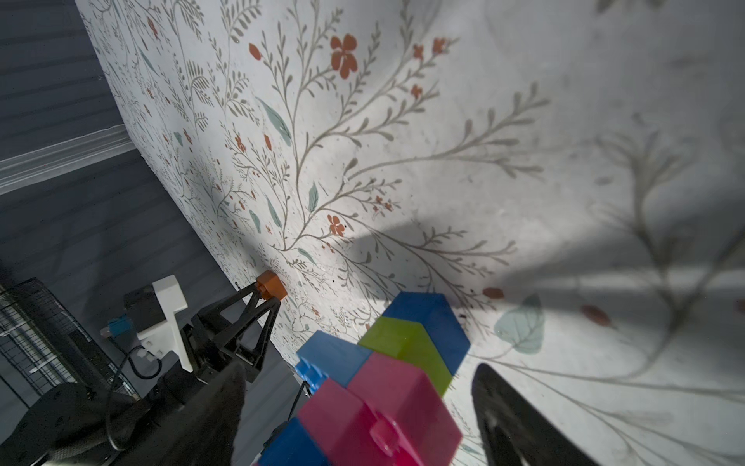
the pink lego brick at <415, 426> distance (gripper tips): 0.022 metres.
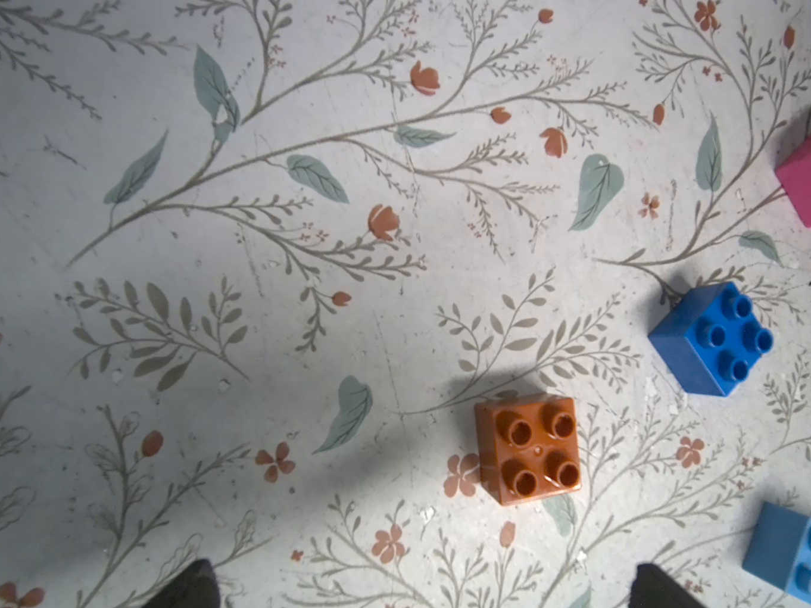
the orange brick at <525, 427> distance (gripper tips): 0.057 metres.
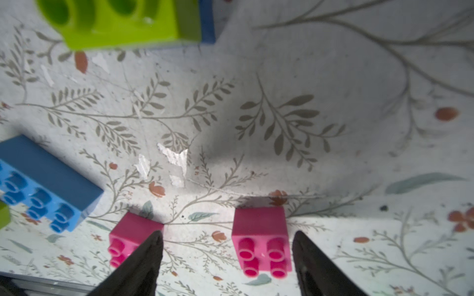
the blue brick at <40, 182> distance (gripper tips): 0.125 metres.
